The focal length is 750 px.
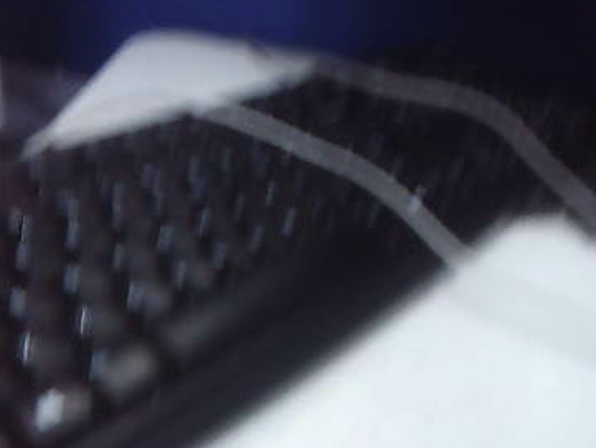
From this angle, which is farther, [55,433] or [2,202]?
[2,202]

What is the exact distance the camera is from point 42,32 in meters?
0.598

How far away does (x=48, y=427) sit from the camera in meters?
0.214

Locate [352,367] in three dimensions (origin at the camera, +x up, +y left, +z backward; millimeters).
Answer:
(-55, -21, -285)

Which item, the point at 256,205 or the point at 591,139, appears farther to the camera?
the point at 591,139

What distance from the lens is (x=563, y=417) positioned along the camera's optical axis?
0.275 metres

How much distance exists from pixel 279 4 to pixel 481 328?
1.106 ft

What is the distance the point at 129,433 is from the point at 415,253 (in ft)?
0.492

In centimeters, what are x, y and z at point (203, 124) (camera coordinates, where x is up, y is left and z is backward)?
(4.8, 4.5, -37.8)

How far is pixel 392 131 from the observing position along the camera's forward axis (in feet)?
1.344

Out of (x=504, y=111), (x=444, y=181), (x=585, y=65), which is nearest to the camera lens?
(x=444, y=181)

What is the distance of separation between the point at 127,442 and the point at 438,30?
42.9 centimetres

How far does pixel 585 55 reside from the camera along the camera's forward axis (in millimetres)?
559

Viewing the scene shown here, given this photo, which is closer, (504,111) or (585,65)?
(504,111)

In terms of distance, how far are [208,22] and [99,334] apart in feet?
1.264

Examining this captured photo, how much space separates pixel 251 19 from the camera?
0.575m

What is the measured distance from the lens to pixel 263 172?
0.344 metres

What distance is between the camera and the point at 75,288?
0.258 metres

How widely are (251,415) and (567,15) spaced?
16.59 inches

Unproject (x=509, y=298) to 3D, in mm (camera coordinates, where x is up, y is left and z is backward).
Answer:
(-35, -99, -341)

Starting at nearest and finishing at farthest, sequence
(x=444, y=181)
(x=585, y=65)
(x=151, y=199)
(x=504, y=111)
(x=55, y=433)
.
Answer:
1. (x=55, y=433)
2. (x=151, y=199)
3. (x=444, y=181)
4. (x=504, y=111)
5. (x=585, y=65)

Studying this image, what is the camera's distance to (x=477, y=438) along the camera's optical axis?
10.23 inches

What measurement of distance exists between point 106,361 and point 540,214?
0.269 meters
